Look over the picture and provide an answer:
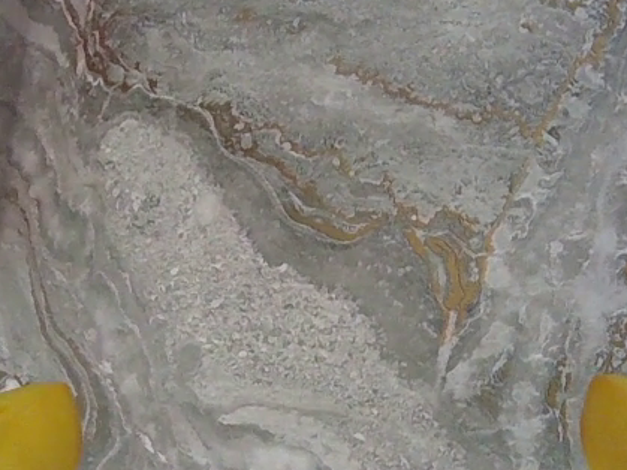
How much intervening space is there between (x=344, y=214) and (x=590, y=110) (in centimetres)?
7.9

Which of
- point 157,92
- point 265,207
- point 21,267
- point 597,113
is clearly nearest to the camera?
point 597,113

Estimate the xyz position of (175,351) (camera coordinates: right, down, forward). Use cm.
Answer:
(-5.0, 4.2, 21.8)

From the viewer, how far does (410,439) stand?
175 mm

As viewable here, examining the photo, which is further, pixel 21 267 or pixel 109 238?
pixel 21 267

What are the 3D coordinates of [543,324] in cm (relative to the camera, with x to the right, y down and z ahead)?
(6.3, 2.4, 16.0)

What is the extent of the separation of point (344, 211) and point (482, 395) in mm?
69

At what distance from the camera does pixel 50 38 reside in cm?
26.9

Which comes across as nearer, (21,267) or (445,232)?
(445,232)

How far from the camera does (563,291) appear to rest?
15.8cm

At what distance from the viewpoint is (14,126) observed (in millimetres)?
274

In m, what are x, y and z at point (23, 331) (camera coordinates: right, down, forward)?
(-0.125, 0.041, 0.257)

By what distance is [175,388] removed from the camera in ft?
0.71

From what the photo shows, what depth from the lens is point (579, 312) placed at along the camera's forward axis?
0.16 m

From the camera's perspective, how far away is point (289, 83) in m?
0.20

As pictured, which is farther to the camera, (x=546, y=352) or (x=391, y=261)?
(x=391, y=261)

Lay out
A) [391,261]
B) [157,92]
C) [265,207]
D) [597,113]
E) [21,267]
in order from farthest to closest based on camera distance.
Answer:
[21,267], [157,92], [265,207], [391,261], [597,113]

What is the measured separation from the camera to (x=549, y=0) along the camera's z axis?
165 mm

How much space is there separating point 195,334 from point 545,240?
0.12 metres

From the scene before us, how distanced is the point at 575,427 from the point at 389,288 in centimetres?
6.2

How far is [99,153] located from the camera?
0.25 meters

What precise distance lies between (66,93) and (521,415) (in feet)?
0.73

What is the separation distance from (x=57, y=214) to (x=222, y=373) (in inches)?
4.24
